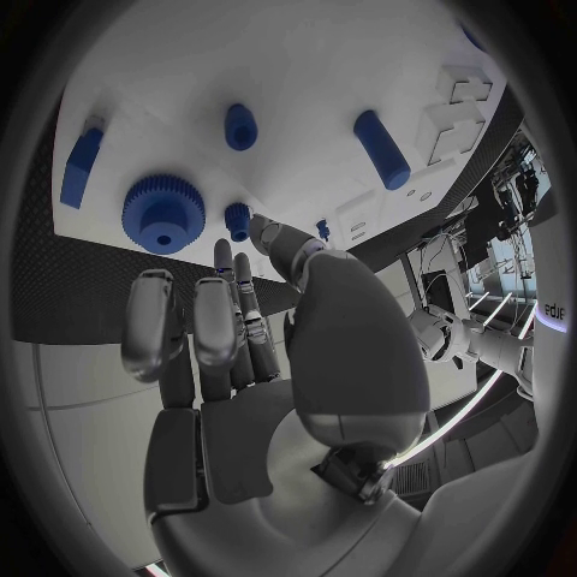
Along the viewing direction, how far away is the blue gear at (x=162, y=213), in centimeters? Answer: 8.2
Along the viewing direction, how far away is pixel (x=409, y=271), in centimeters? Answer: 77.3
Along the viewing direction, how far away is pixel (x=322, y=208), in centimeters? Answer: 17.2
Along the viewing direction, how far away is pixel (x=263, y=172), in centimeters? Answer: 10.7
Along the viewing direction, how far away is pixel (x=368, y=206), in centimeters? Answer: 18.1
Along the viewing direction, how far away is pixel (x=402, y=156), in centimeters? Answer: 6.1
